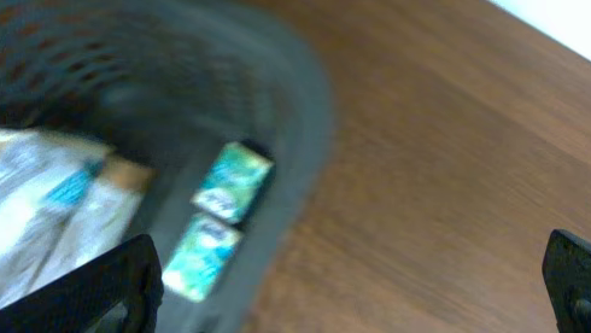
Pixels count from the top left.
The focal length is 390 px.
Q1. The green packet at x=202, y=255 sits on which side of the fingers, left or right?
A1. Left.

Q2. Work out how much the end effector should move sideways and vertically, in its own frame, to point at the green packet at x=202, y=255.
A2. Left by 6.3 inches; down by 9.4 inches.

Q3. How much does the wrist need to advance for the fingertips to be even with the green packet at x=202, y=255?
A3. 9.2 inches.

